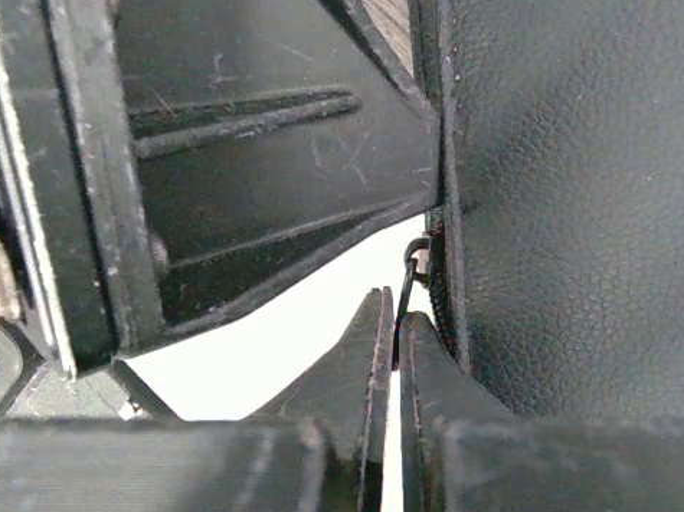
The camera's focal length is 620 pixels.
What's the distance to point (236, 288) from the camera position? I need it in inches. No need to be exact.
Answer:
3 inches from the camera.
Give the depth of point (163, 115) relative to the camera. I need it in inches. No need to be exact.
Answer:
Estimated at 3 inches.
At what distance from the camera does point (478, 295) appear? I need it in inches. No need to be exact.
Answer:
It's roughly 5 inches from the lens.
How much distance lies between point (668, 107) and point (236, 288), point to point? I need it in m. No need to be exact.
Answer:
About 0.09 meters apart.
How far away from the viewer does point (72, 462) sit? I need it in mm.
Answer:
The depth is 35 millimeters.
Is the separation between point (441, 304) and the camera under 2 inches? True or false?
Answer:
false
